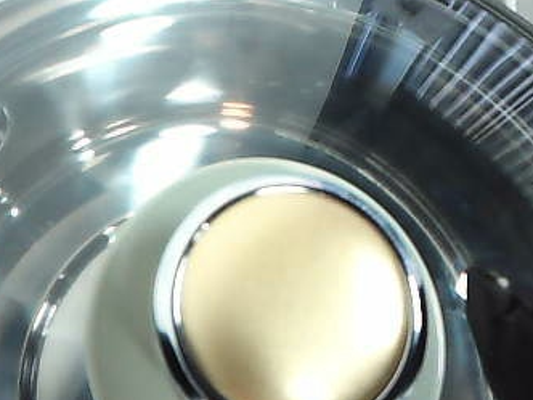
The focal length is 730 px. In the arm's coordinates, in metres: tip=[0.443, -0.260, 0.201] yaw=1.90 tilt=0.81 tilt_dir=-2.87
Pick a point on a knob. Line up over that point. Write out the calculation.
Knob: at (283, 309)
Where the gripper would land: (221, 288)
Gap right in the picture ~ 0.010 m
Gap up in the picture ~ -0.005 m
Picture right, in the arm's axes = (cos(yaw), sin(yaw)) = (cos(1.90), sin(1.90)) = (-0.323, 0.946)
Picture up, in the arm's axes = (-sin(yaw), cos(yaw)) = (-0.946, -0.323)
Move = gap right * picture right + gap up * picture up = 0.010 * (-0.323, 0.946) + (-0.005) * (-0.946, -0.323) = (0.001, 0.011) m
Goal = tip + move = (0.443, -0.260) + (0.001, 0.011) = (0.444, -0.249) m
Length of the move = sqrt(0.001**2 + 0.011**2) = 0.011 m
Lined up to begin with (within 0.02 m)? 0.011 < 0.02, so yes
